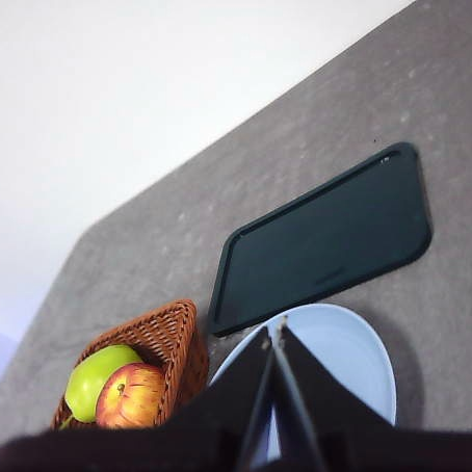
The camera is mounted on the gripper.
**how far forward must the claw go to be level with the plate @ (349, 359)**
21 cm

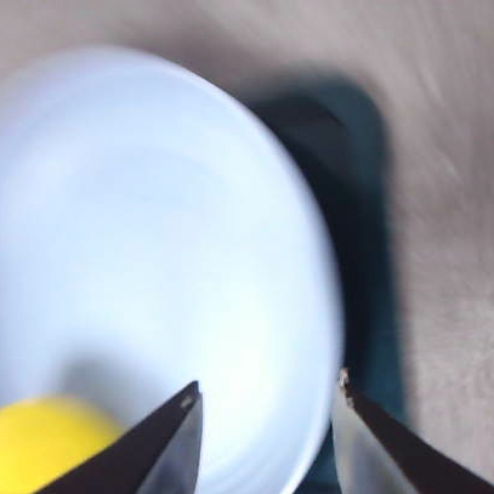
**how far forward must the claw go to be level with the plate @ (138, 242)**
12 cm

